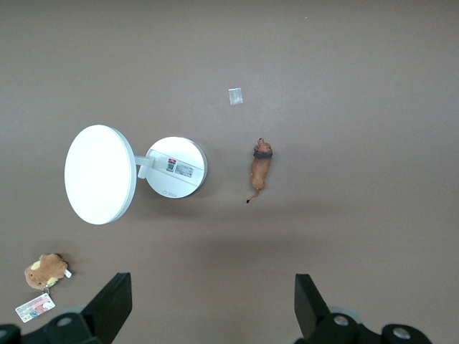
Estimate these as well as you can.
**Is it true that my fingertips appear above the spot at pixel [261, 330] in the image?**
yes

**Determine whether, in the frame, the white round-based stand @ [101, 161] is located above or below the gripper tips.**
above

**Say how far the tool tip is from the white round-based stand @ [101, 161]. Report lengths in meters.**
0.222 m

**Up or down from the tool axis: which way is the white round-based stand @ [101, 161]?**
up

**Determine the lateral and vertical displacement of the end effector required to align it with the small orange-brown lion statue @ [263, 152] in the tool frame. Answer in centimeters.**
6.4 cm right and 7.4 cm up

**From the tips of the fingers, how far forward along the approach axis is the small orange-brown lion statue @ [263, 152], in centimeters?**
31.6 cm

